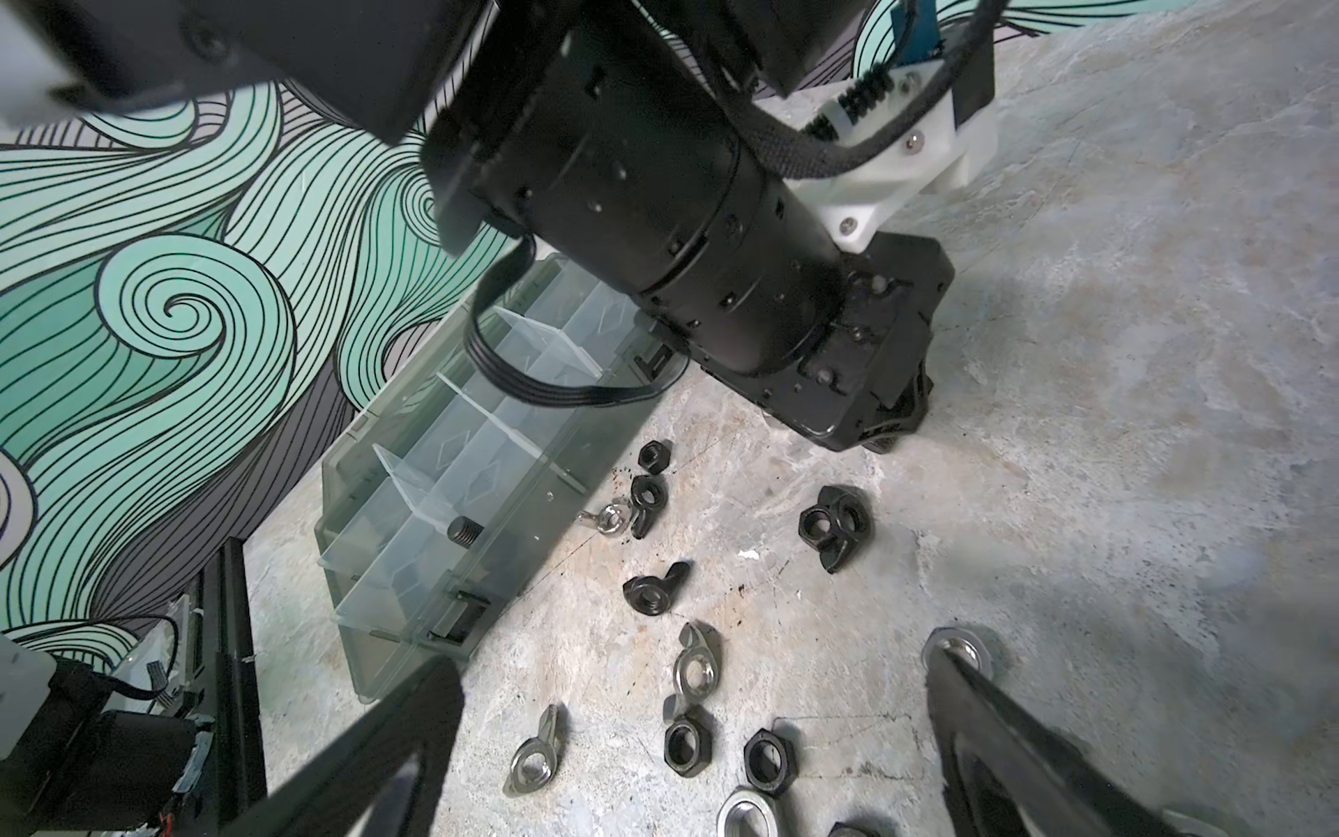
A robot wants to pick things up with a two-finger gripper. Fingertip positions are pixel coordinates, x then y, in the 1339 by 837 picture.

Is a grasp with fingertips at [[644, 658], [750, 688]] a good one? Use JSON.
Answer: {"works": true}

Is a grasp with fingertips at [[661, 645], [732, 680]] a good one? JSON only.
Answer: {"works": true}

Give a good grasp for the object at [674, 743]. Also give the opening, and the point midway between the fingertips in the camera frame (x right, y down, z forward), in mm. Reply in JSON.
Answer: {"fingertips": [[667, 670], [734, 725]], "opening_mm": 40, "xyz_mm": [4, 118, 207]}

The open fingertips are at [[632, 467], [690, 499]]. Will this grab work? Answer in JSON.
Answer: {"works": false, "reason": "blocked"}

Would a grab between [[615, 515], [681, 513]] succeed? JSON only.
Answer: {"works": true}

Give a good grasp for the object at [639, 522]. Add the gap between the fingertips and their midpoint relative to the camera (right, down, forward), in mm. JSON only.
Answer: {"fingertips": [[625, 476], [672, 532]], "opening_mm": 58, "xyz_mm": [-24, 51, 283]}

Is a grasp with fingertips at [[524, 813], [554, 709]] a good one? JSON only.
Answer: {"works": false, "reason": "slips"}

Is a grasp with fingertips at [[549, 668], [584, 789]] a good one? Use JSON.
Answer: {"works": false, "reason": "slips"}

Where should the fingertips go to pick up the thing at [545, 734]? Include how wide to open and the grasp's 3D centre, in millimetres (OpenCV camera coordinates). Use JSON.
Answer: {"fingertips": [[519, 733], [563, 785]], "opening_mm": 39, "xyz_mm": [-72, 157, 226]}

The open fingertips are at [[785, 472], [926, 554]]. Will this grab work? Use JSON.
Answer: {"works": false, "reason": "slips"}

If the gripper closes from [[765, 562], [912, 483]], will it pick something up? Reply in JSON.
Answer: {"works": false, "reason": "blocked"}

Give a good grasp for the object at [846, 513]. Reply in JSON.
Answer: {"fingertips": [[778, 502], [903, 557]]}

